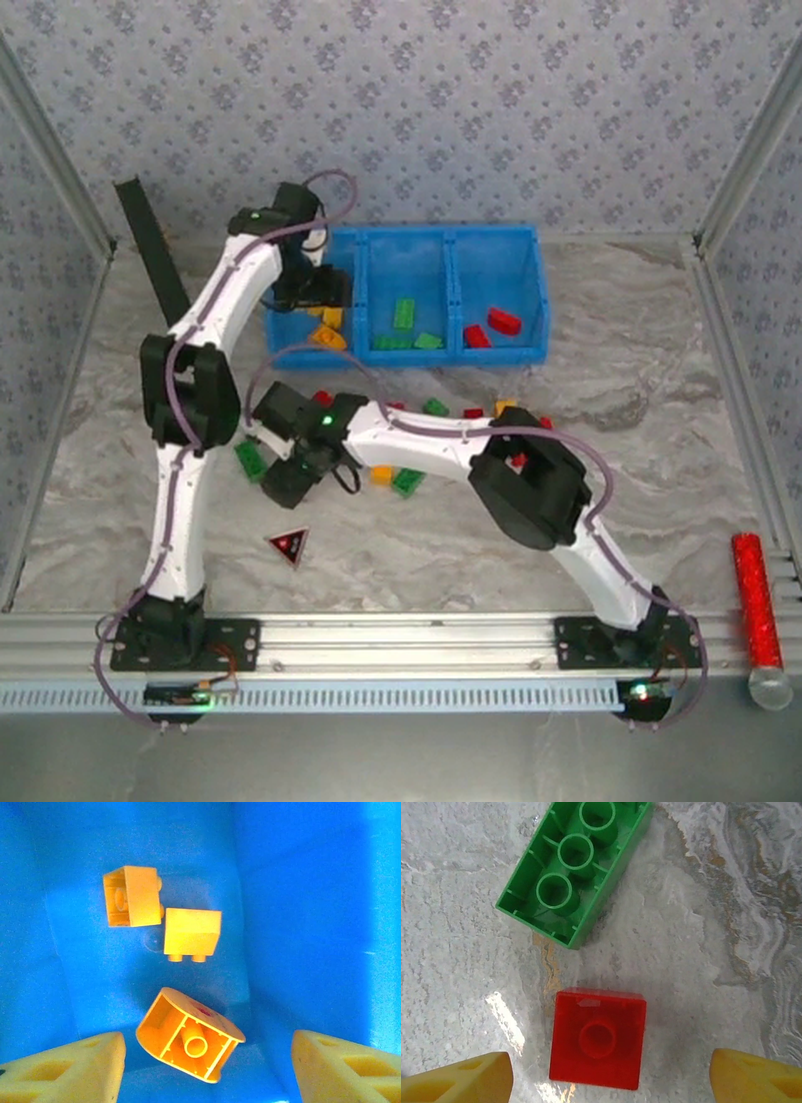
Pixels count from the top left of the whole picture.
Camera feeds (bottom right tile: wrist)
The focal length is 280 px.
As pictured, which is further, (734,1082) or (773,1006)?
(773,1006)

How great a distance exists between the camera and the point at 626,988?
11.8cm

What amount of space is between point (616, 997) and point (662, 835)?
73 millimetres

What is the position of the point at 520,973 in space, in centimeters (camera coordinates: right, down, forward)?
(-3.6, 1.0, 12.2)

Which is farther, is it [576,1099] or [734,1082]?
[576,1099]

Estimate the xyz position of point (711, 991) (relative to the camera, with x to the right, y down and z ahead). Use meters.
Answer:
(0.046, 0.017, 0.115)

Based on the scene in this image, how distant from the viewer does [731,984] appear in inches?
4.48

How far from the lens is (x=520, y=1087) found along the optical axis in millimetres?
121

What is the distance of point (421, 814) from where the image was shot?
0.128 meters

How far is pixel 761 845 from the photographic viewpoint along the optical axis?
11.4 centimetres

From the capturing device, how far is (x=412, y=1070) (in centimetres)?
12.5

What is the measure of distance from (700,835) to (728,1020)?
8.0 cm

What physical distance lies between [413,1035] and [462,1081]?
2.98 inches

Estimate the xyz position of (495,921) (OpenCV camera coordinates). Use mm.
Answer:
(-47, -14, 124)

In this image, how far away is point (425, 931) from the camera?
127 millimetres

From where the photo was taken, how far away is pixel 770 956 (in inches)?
4.44

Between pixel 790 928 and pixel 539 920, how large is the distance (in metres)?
0.106

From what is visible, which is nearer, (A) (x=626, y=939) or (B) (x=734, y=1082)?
(B) (x=734, y=1082)

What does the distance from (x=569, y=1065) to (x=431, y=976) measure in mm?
78

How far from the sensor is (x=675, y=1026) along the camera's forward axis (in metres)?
0.115

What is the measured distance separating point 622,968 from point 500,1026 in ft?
0.196
